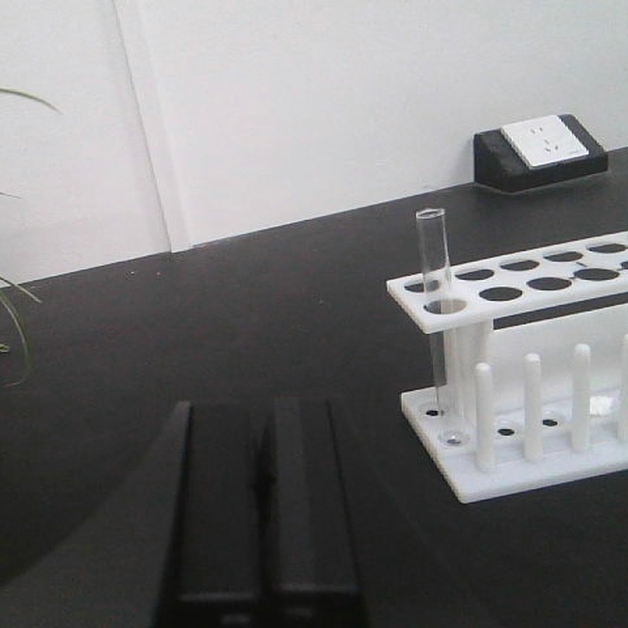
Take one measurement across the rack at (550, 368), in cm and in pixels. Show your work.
Physical size ~ 14.2 cm
Edge pixels: (532, 250), (567, 481)
Size in pixels = sqrt((567 - 532)**2 + (481 - 250)**2) = 234 px
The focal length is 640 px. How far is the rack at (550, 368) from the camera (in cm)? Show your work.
Distance from the camera = focal length * physical size / size in pixels = 640 * 14.2 / 234 = 38.8 cm
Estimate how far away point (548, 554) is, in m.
0.31
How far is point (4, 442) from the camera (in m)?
0.48
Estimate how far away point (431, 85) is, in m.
0.87
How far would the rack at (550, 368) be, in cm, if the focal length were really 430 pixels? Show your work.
Distance from the camera = focal length * physical size / size in pixels = 430 * 14.2 / 234 = 26.1 cm
